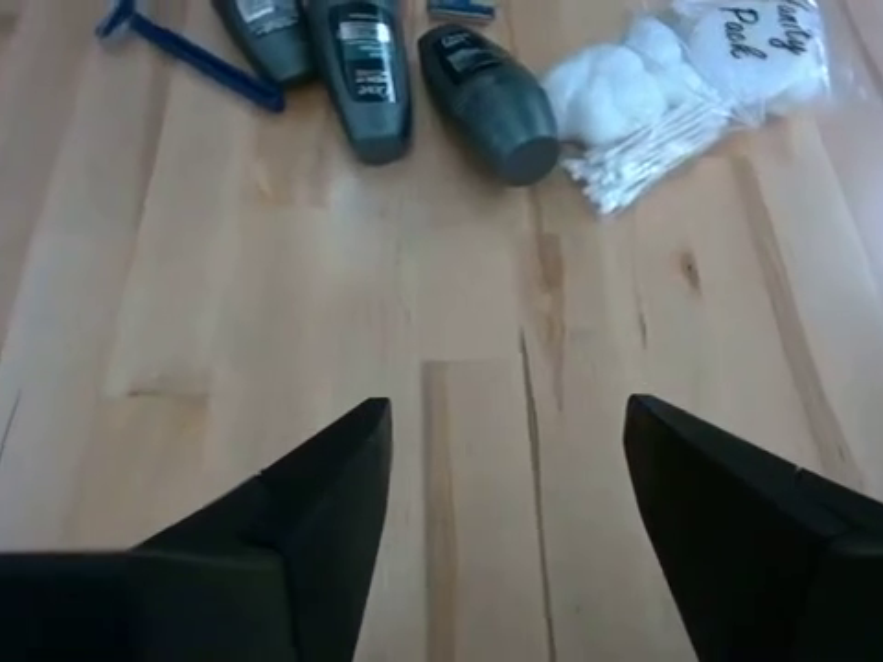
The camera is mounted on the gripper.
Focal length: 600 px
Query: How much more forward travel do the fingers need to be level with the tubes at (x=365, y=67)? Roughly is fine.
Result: Something like 22 centimetres.
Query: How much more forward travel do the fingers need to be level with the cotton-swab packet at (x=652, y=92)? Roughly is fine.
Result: Something like 22 centimetres.
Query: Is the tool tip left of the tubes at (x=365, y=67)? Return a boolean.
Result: false
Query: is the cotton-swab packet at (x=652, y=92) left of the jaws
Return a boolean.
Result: false
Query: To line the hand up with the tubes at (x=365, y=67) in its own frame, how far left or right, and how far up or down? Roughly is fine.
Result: In the gripper's frame, pointing the fingers straight at the tubes at (x=365, y=67) calls for a shift of 6 centimetres to the left and 7 centimetres up.
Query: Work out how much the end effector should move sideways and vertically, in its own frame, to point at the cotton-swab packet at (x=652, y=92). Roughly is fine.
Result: Move the gripper 8 centimetres to the right and 6 centimetres up.
